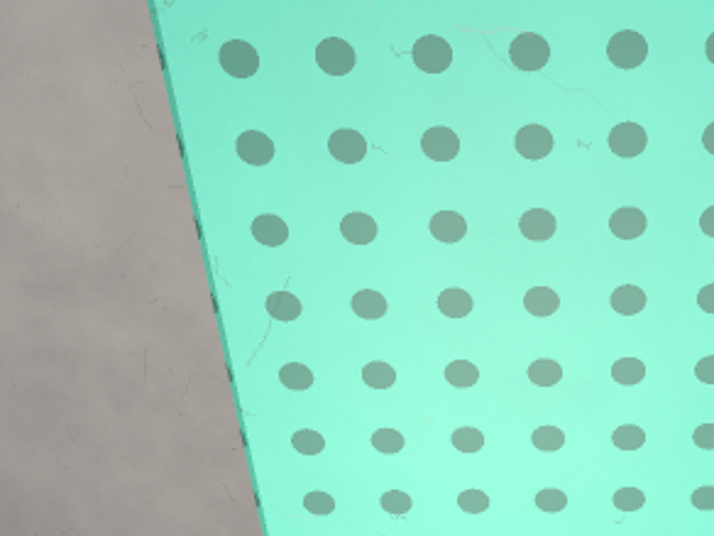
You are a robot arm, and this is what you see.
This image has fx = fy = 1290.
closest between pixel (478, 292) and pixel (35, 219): pixel (478, 292)
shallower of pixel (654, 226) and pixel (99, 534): pixel (654, 226)
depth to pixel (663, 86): 225 mm
